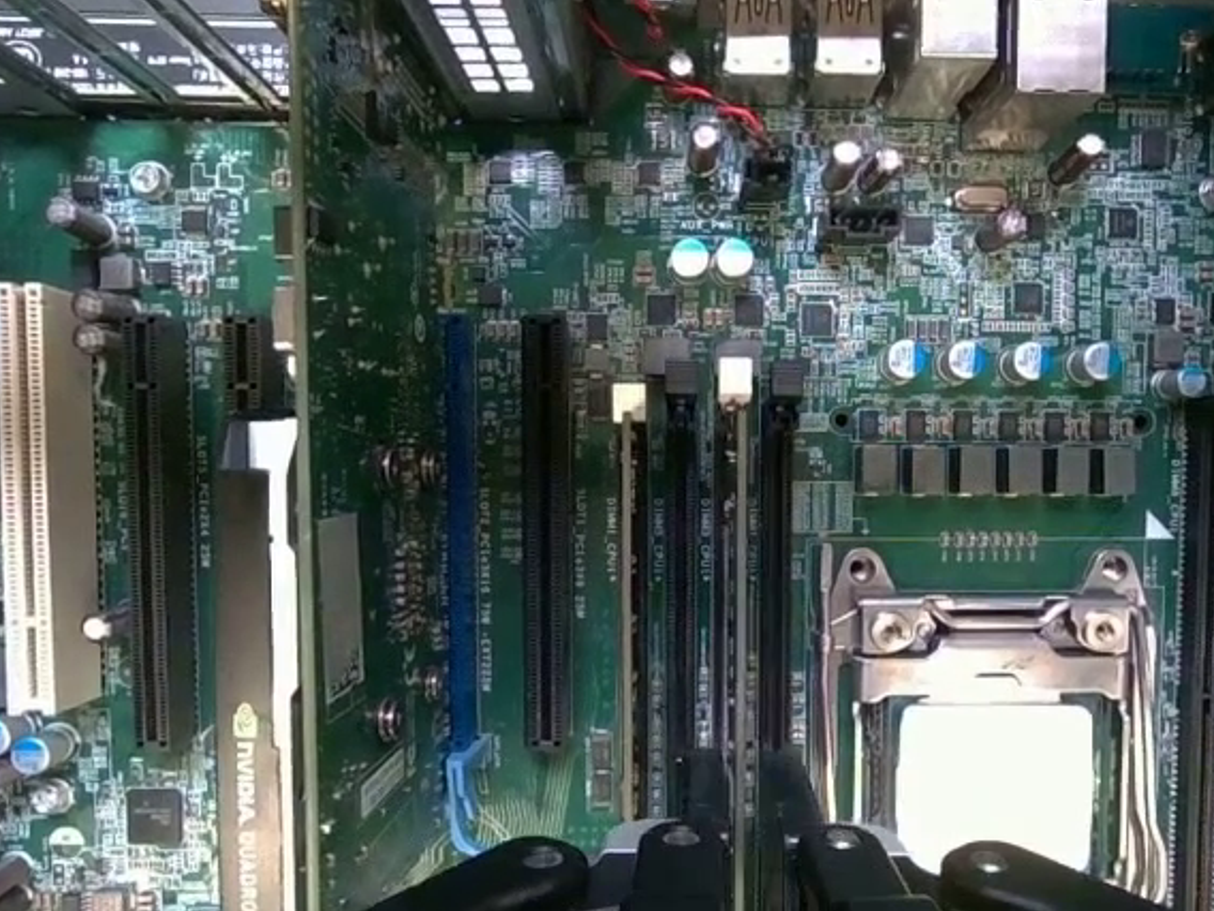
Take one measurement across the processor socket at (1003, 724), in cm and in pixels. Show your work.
Real size ~ 7.4 cm
Edge pixels: (817, 724), (1153, 724)
Size in pixels = 1153 - 817 = 336 px
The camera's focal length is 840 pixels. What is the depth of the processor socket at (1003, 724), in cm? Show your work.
Depth = focal length * real size / size in pixels = 840 * 7.4 / 336 = 18.5 cm
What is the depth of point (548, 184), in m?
0.179
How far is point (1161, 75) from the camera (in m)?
0.177
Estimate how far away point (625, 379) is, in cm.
18.0
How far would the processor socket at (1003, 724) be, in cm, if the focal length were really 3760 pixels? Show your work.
Depth = focal length * real size / size in pixels = 3760 * 7.4 / 336 = 82.8 cm
